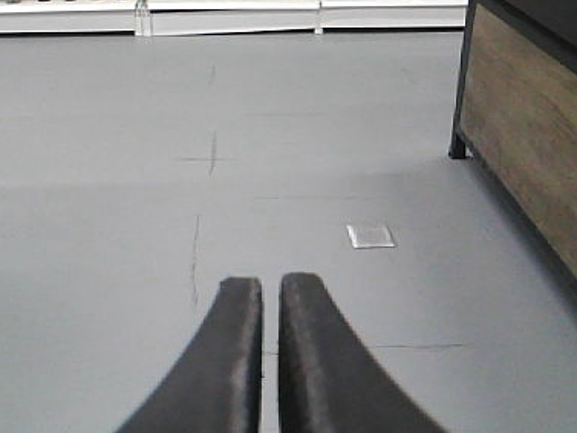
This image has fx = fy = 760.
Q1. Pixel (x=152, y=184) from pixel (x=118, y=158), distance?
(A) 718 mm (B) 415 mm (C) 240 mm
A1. (C) 240 mm

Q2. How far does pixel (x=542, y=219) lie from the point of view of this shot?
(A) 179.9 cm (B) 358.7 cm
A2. (A) 179.9 cm

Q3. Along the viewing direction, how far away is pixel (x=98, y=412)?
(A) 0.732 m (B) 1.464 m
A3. (B) 1.464 m

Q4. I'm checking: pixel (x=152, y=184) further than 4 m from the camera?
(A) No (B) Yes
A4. (A) No

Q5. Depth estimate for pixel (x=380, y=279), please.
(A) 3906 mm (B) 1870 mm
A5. (B) 1870 mm

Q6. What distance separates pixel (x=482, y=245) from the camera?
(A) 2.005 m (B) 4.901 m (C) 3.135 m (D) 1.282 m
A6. (A) 2.005 m

